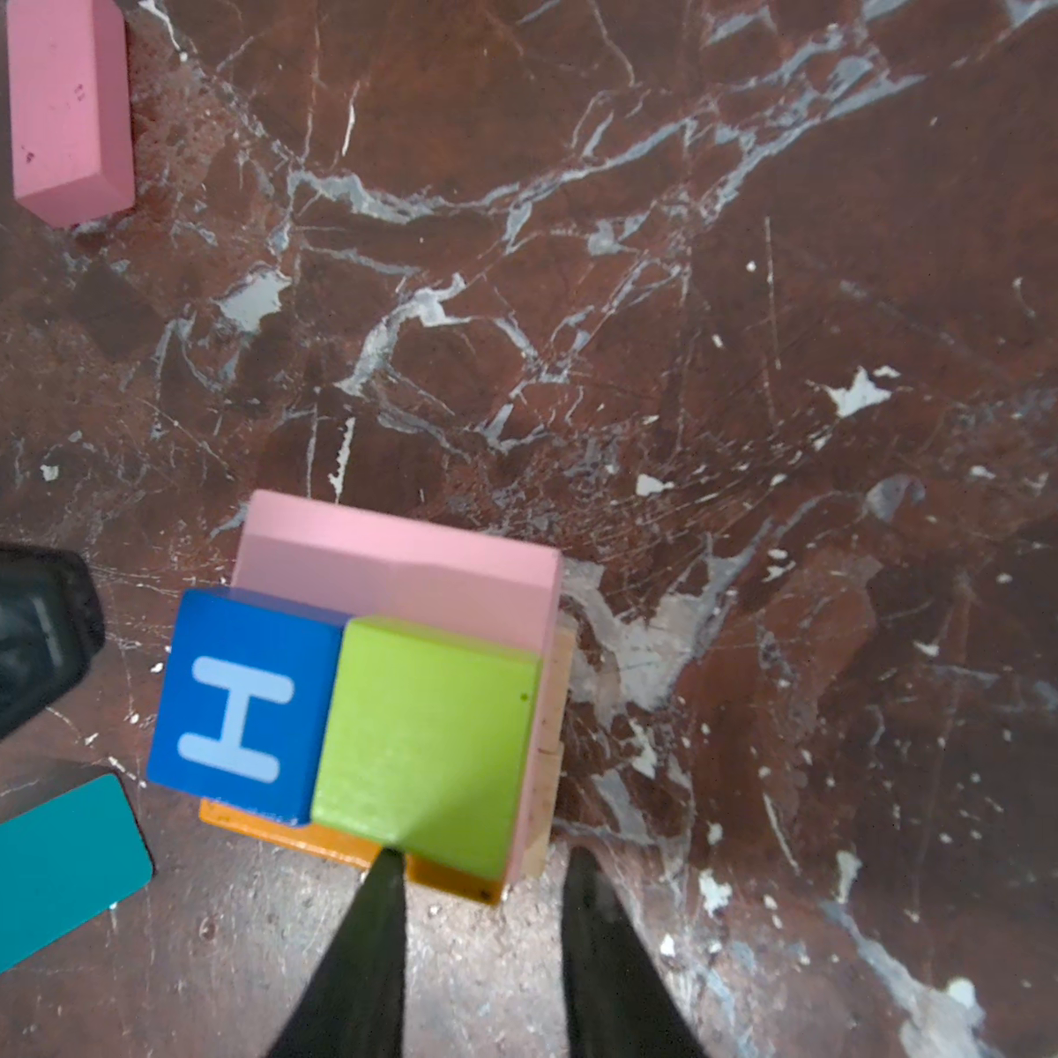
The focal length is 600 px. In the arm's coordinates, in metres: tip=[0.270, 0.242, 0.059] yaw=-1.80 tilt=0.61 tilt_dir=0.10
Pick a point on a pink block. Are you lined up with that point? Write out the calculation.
Pink block: at (403, 558)
Going straight down, the gripper lands at: (472, 872)
Gap right in the image ≈ -0.015 m
Gap up in the image ≈ 0.047 m
Image right, in the arm's axes = (cos(yaw), sin(yaw)) = (cos(-1.80), sin(-1.80)) = (-0.227, -0.974)
Image up, in the arm's axes = (-sin(yaw), cos(yaw)) = (0.974, -0.227)
Move = gap right * image right + gap up * image up = -0.015 * (-0.227, -0.974) + 0.047 * (0.974, -0.227) = (0.049, 0.004) m
New position = tip + move = (0.270, 0.242) + (0.049, 0.004) = (0.319, 0.246) m
Distance to move = sqrt(0.049^2 + 0.004^2) = 0.049 m
Lined up (within 0.02 m)? 0.049 >= 0.02, so no
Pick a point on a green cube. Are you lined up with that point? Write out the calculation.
Green cube: at (427, 733)
Going straight down, the gripper lands at: (472, 872)
Gap right in the image ≈ -0.005 m
Gap up in the image ≈ 0.021 m
Image right, in the arm's axes = (cos(yaw), sin(yaw)) = (cos(-1.80), sin(-1.80)) = (-0.227, -0.974)
Image up, in the arm's axes = (-sin(yaw), cos(yaw)) = (0.974, -0.227)
Move = gap right * image right + gap up * image up = -0.005 * (-0.227, -0.974) + 0.021 * (0.974, -0.227) = (0.022, 0.000) m
New position = tip + move = (0.270, 0.242) + (0.022, 0.000) = (0.292, 0.242) m
Distance to move = sqrt(0.022^2 + 0.000^2) = 0.022 m
Lined up (within 0.02 m)? 0.022 >= 0.02, so no
